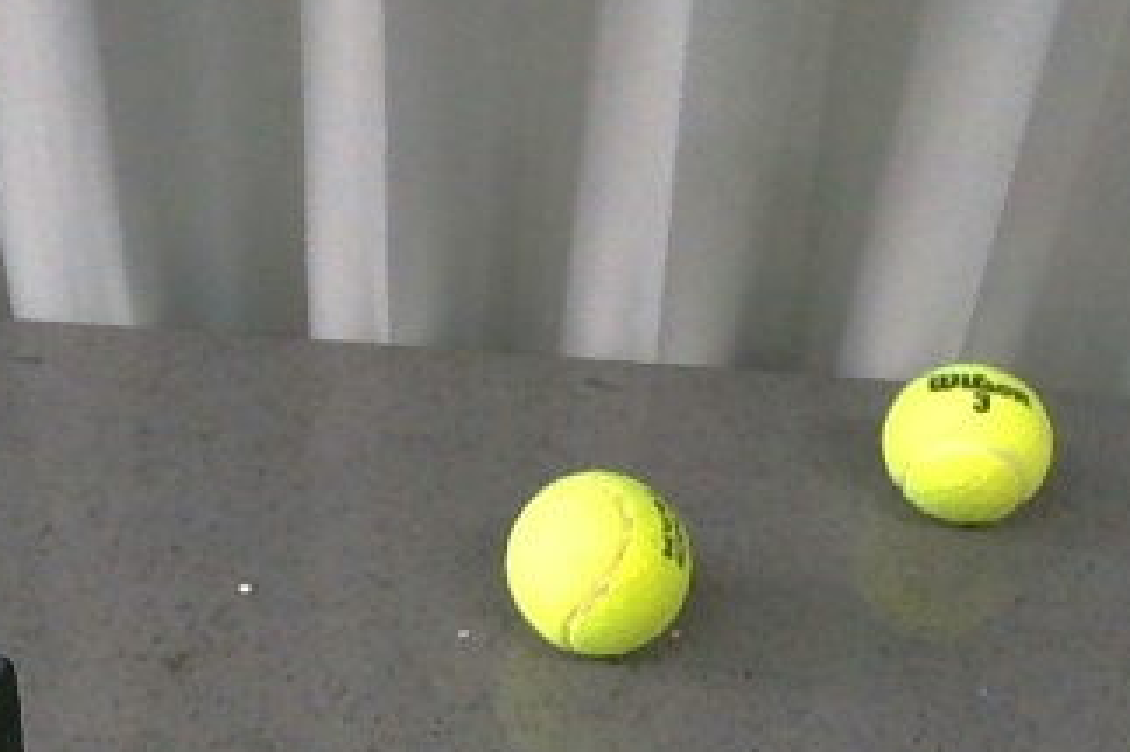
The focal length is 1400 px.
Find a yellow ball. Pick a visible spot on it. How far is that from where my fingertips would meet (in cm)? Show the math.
Where the fingertips would meet: at (576, 720), depth: about 10.2 cm
Yellow ball: at (963, 431), depth: about 57.8 cm
Ahead = object depth - fingertip depth = 57.8 - 10.2 = 47.6 cm
Right of the fingertips: about 20.3 cm
Down from the fingertips: about -1.9 cm
Distance = sqrt(ahead^2 + right^2 + down^2) = sqrt(47.6^2 + 20.3^2 + (-1.9)^2) = 51.8 cm
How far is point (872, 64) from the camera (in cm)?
64.6
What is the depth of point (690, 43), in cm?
62.2
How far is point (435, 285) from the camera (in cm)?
71.1
